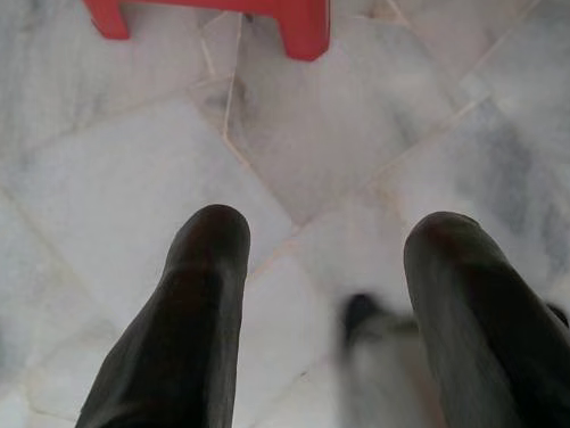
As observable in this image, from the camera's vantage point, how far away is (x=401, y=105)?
0.662 m

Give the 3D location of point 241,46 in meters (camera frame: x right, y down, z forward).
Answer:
(-0.063, -0.244, 0.673)

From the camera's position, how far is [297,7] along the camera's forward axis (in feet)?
1.768

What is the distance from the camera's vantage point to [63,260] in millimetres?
667

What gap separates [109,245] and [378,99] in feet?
1.437

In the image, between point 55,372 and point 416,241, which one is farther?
point 55,372

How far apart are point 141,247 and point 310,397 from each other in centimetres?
31.7

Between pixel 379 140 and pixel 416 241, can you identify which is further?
pixel 379 140

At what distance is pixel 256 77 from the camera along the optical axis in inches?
26.37

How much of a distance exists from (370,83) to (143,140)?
1.104 feet

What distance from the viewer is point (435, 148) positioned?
65.7 cm

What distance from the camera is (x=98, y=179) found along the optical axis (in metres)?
0.671

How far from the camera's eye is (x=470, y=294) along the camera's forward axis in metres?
0.072

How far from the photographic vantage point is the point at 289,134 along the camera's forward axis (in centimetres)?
66.3

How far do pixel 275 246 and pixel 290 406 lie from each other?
22.3 cm

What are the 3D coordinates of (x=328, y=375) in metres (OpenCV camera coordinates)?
(0.060, 0.223, 0.638)

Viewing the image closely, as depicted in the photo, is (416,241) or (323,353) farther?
(323,353)

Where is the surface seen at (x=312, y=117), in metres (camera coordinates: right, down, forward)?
(0.039, -0.138, 0.664)

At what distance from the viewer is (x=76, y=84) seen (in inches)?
26.83

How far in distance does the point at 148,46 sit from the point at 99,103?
10.9 centimetres

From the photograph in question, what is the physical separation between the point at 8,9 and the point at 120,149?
27.4cm
